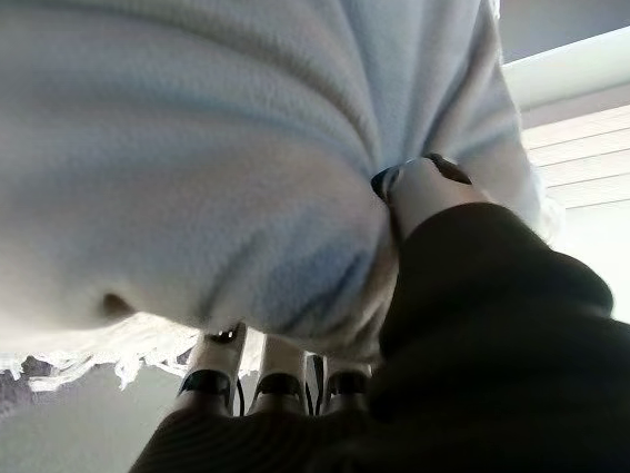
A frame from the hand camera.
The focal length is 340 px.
Input: Estimate depth: the cushion near (183, 137). Tell me briefly.
Output: From where the picture was taken, the cushion near (183, 137) is about 0.067 m away.
Input: Estimate depth: the surface at (328, 328). Tell me briefly.
Output: From where the picture was taken, the surface at (328, 328) is about 0.081 m away.
Input: Estimate depth: the surface at (22, 130). Tell me briefly.
Output: From where the picture was taken, the surface at (22, 130) is about 0.061 m away.
Input: Estimate depth: the surface at (73, 168). Tell me briefly.
Output: From where the picture was taken, the surface at (73, 168) is about 0.064 m away.
Input: Estimate depth: the surface at (127, 53). Tell me briefly.
Output: From where the picture was taken, the surface at (127, 53) is about 0.064 m away.
Input: Estimate depth: the surface at (159, 92). Tell me briefly.
Output: From where the picture was taken, the surface at (159, 92) is about 0.066 m away.
Input: I'm wondering how far the surface at (73, 168) is from the cushion near (183, 137). Tell me briefly.
Output: Going straight from the cushion near (183, 137) to the surface at (73, 168) covers 0.021 m.
